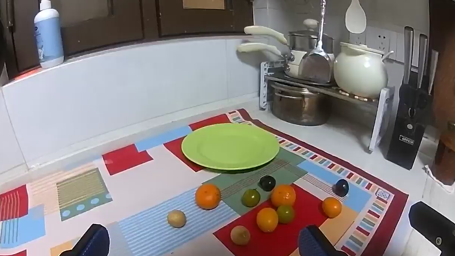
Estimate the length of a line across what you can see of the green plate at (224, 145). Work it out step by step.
True span ≈ 21.6 cm
Edge pixels: (181, 147), (279, 147)
Span in the image = 279 - 181 = 98 px
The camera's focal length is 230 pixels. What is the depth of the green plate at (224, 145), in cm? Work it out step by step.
Depth = focal length · true span / span in the image = 230 · 21.6 / 98 = 50.7 cm
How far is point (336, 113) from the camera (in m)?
0.700
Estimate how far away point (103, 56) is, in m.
0.430
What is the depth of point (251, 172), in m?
0.443
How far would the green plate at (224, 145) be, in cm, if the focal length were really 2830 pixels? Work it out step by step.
Depth = focal length · true span / span in the image = 2830 · 21.6 / 98 = 623.8 cm
